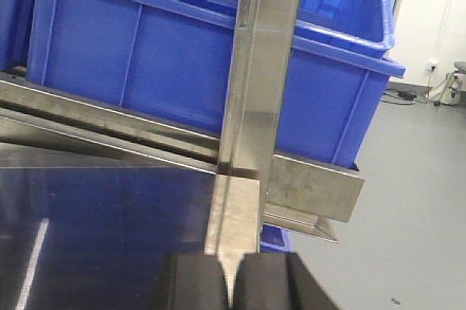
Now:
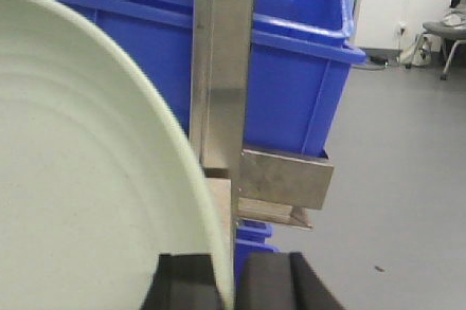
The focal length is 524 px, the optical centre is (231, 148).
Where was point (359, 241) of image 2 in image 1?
[378, 273]
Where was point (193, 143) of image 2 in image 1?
[225, 142]
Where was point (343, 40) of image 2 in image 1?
[383, 53]
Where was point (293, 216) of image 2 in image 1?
[318, 227]
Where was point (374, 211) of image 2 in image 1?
[395, 243]
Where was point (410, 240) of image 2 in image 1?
[431, 276]
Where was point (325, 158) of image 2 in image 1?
[356, 170]
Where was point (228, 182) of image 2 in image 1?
[257, 183]
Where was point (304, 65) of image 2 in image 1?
[342, 74]
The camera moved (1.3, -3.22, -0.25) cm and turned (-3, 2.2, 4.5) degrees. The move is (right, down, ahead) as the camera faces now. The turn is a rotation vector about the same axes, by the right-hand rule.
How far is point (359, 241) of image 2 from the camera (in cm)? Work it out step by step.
In image 1: (378, 273)
Lens distortion: small
Without the rotation = (378, 273) rotated by (3, -2.2, -4.5) degrees = (363, 232)
Parallax in y = 232 - 241 = -9 px, too small to triangulate
Depth by eye ≈ 180.9 cm
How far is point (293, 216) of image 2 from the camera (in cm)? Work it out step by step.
In image 1: (318, 227)
Lens distortion: small
Without the rotation = (318, 227) rotated by (3, -2.2, -4.5) degrees = (302, 193)
Parallax in y = 193 - 216 = -23 px
Pixels from centre = 193 - 148 = 45 px
Depth = (focal length · move down - pixels from centre · move ahead) / parallax = (524 · (-3.22) - 45 · (-0.25)) / (-23) = (-1687.28 - (-11.25)) / (-23) = -1676.03 / (-23) = 72.9 cm
